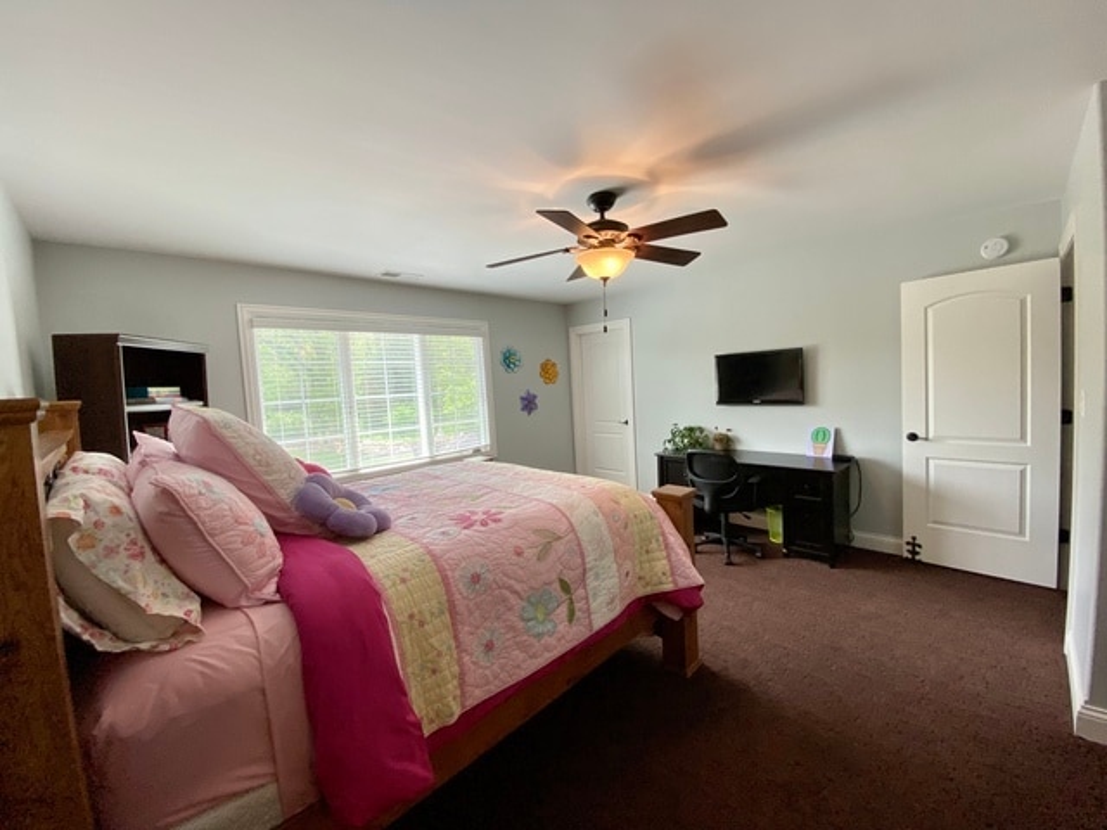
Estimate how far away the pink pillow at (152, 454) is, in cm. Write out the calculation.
Endpoints: (133, 432), (133, 486)
Actual size ≈ 17.1 cm
Size in the image = 486 − 432 = 54 px
Focal length ≈ 480 px
Depth = focal length × actual size ÷ size in the image = 480 × 17.1 ÷ 54 = 152.0 cm
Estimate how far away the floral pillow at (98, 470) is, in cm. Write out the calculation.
Endpoints: (57, 472), (128, 478)
Actual size ≈ 19.8 cm
Size in the image = √((128 − 57)² + (478 − 472)²) = 71 px
Depth = focal length × actual size ÷ size in the image = 480 × 19.8 ÷ 71 = 133.9 cm
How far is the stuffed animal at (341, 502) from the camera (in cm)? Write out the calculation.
Endpoints: (299, 486), (382, 533)
Actual size ≈ 32.0 cm
Size in the image = √((382 − 299)² + (533 − 486)²) = 95 px
Depth = focal length × actual size ÷ size in the image = 480 × 32.0 ÷ 95 = 161.7 cm
